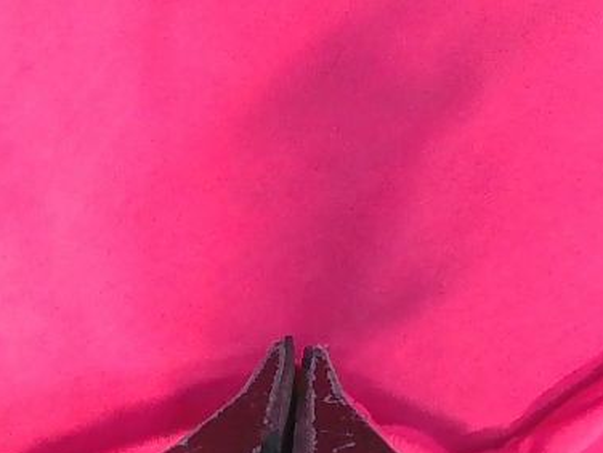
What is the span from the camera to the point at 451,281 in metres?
0.16

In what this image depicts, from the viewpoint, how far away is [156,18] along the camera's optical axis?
132 mm

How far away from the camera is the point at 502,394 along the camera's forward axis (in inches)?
6.79

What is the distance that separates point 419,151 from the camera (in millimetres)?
149

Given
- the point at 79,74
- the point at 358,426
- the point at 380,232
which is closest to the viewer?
the point at 358,426

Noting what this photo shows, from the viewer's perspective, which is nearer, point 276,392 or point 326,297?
point 276,392

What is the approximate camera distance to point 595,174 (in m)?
0.16

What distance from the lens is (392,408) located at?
168 millimetres

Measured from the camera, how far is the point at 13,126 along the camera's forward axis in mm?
133

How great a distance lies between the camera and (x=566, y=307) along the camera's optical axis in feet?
0.55

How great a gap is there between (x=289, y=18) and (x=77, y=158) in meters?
0.05

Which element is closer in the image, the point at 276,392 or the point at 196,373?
the point at 276,392

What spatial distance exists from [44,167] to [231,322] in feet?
0.18

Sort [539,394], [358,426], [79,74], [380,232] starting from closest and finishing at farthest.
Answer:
[358,426]
[79,74]
[380,232]
[539,394]

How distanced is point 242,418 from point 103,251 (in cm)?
6.4

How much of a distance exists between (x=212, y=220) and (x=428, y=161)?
0.173 feet

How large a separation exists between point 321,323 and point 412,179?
4.2cm

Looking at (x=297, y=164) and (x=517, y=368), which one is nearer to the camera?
(x=297, y=164)

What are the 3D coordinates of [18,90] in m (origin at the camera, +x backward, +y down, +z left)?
(-0.132, -0.027, 0.057)

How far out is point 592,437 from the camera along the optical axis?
0.572 ft

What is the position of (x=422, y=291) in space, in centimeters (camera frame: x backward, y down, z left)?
(-15.9, 1.7, -3.1)

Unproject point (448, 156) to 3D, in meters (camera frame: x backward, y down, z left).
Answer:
(-0.150, -0.016, -0.035)

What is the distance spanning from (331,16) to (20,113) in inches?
2.66
